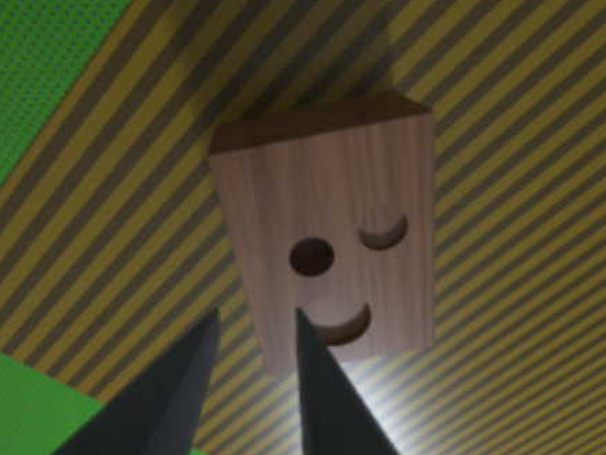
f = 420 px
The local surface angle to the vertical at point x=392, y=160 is 90 deg.
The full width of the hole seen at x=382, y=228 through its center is 28 mm.
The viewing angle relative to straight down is 27 deg.
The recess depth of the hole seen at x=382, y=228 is 5 mm.
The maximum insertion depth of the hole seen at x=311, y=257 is 21 mm.
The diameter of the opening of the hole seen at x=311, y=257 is 26 mm.
